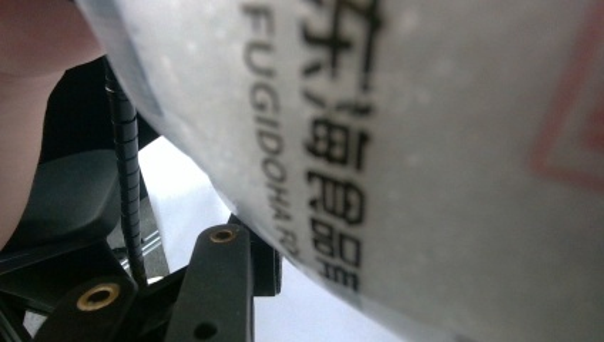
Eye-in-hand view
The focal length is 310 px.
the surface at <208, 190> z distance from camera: 11.9 in
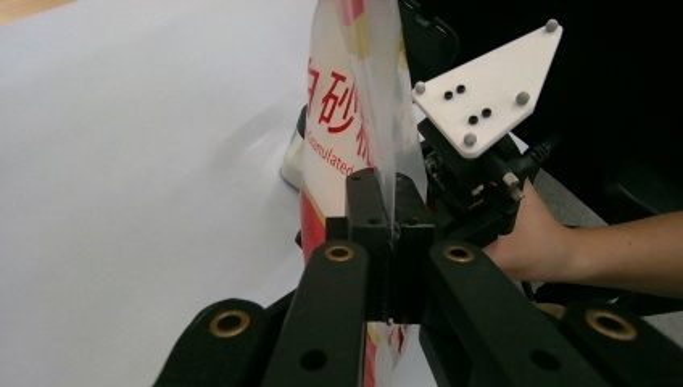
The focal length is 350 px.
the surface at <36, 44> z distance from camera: 12.1 in
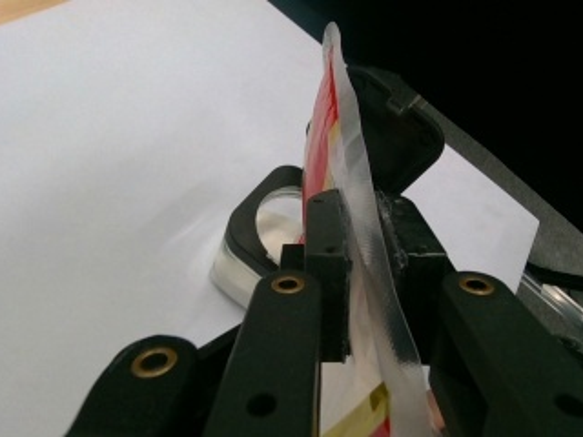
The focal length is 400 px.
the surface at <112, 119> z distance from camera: 13.0 in
